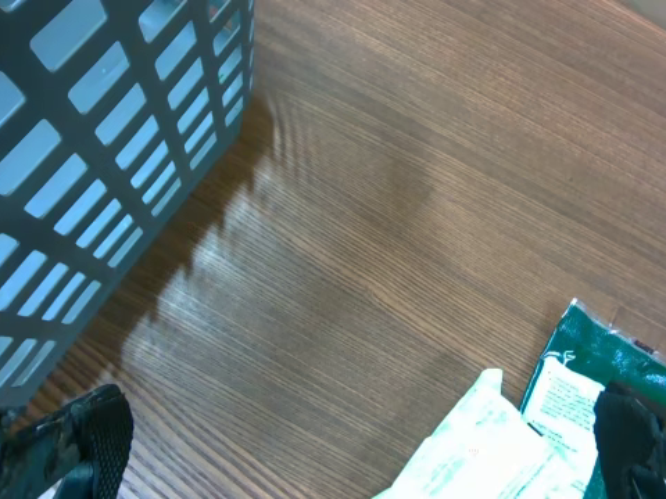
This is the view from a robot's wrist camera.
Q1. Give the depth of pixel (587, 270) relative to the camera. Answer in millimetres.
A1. 324 mm

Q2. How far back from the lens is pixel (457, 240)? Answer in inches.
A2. 12.8 in

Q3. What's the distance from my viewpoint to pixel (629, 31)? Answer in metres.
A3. 0.401 m

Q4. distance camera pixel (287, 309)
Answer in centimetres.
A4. 30.5 cm

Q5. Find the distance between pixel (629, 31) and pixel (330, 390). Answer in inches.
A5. 16.7 in

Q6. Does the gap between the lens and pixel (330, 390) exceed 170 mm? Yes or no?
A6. Yes

